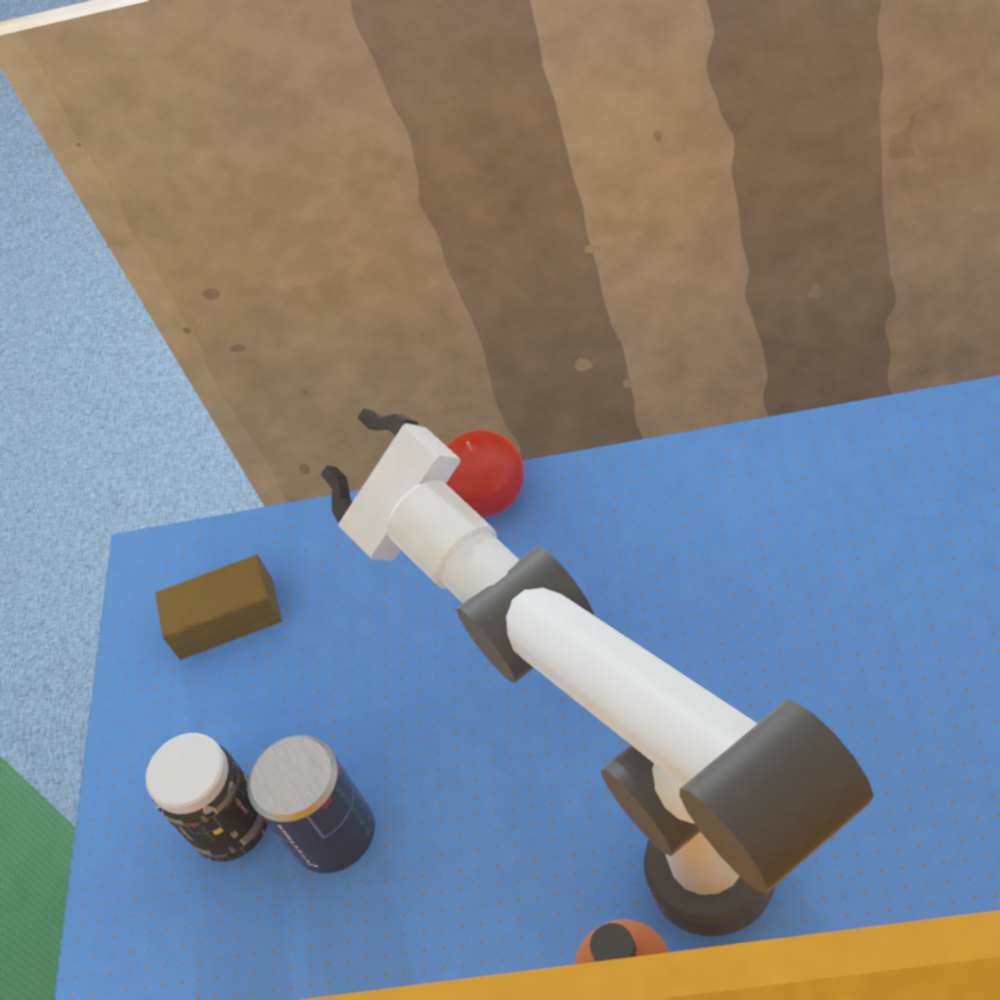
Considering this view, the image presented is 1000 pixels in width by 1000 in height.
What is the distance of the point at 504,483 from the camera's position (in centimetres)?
145.2

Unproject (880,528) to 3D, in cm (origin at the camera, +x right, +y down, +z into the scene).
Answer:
(32.9, 2.5, 139.5)

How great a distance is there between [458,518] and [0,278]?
6.152 ft

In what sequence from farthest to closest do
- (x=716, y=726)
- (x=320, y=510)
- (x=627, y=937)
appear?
(x=320, y=510), (x=627, y=937), (x=716, y=726)

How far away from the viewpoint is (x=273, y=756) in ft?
4.18

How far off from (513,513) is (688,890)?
1.380ft

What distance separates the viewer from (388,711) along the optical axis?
140.3cm

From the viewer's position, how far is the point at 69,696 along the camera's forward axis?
2.33 meters

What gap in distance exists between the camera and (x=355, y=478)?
2098 millimetres

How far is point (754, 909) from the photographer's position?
1.20 m

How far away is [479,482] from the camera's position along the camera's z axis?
1.45 meters

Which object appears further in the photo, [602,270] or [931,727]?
[602,270]

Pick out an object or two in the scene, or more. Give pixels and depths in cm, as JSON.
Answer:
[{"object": "jar", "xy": [205, 797], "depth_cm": 127.2}]

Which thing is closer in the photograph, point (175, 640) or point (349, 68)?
point (175, 640)

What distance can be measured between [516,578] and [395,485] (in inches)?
5.77

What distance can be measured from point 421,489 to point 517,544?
183 millimetres

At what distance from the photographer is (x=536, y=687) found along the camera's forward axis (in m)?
1.38

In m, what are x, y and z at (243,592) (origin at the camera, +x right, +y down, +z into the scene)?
(-0.232, 0.084, 1.459)
